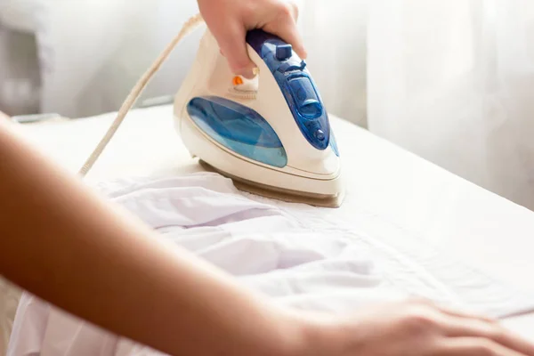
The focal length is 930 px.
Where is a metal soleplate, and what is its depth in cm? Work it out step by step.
Location: (279, 191)
Opposite edges: (200, 165), (339, 206)
Span in pixels = sqrt((339 - 200)^2 + (206 - 165)^2) = 145 px
Actual span ≈ 18.2 cm
Depth = focal length * actual span / span in pixels = 930 * 18.2 / 145 = 116.7 cm
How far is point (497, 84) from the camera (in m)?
1.366
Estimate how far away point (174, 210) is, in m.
1.052
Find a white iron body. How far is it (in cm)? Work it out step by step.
Location: (272, 109)
Opposite edges: (189, 74), (338, 197)
Span in pixels = sqrt((338 - 189)^2 + (197 - 74)^2) = 193 px
Actual span ≈ 24.4 cm
Depth = focal length * actual span / span in pixels = 930 * 24.4 / 193 = 117.6 cm
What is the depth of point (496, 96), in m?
1.372
